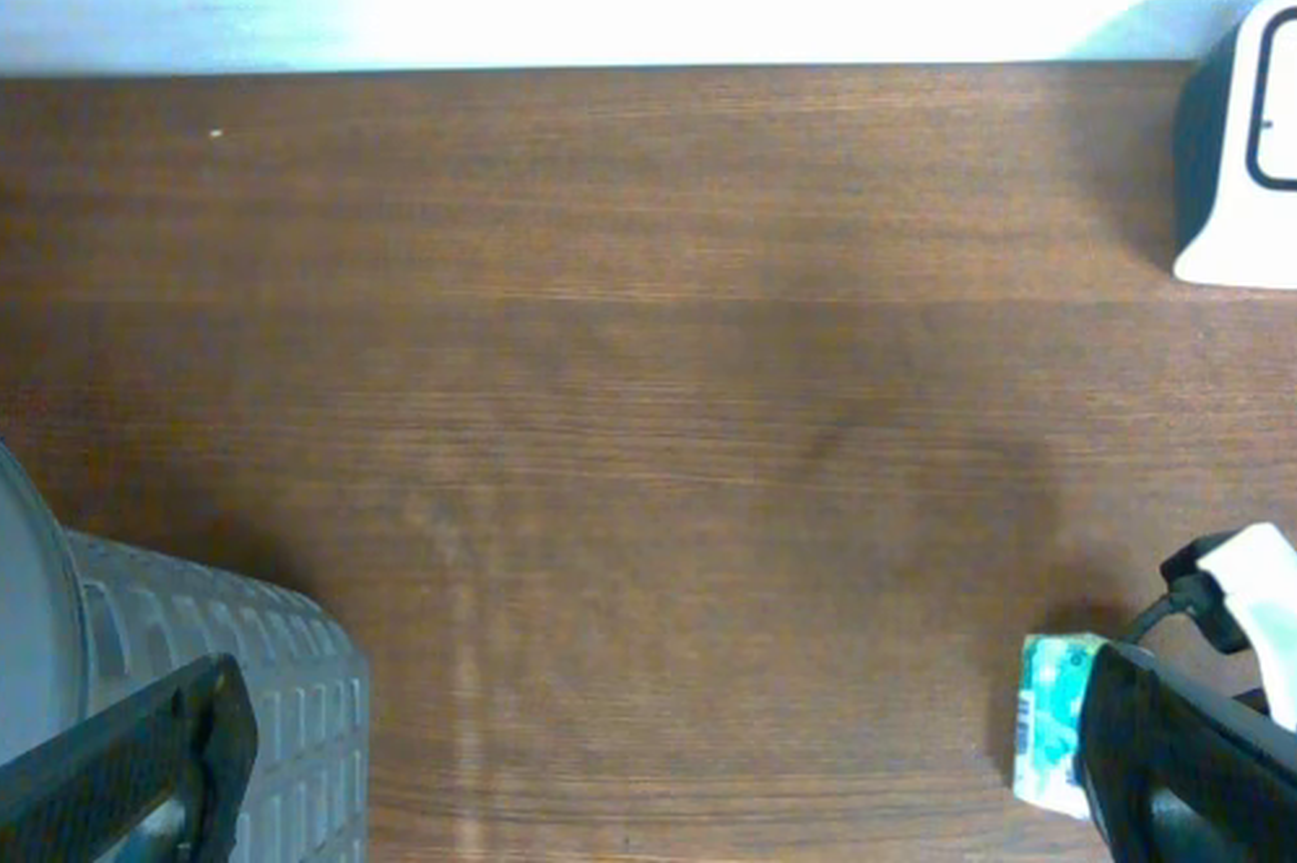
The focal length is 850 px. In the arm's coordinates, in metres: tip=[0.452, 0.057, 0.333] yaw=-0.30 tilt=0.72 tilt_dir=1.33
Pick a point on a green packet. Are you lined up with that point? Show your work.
Green packet: pixel (1061, 656)
Spot straight below the gripper: (704, 643)
Offset right in the image ≈ 0.170 m
Offset up in the image ≈ -0.005 m
Image right, in the arm's axes = (cos(yaw), sin(yaw)) = (cos(-0.30), sin(-0.30)) = (0.955, -0.296)
Image up, in the arm's axes = (-sin(yaw), cos(yaw)) = (0.296, 0.955)
Move = offset right × image right + offset up × image up = 0.170 × (0.955, -0.296) + (-0.005) × (0.296, 0.955) = (0.161, -0.055) m
Target = tip + move = (0.452, 0.057) + (0.161, -0.055) = (0.613, 0.002) m
Length of the move = √(0.161² + (-0.055)²) = 0.170 m
Lined up (within 0.02 m)? 0.170 ≥ 0.02, so no
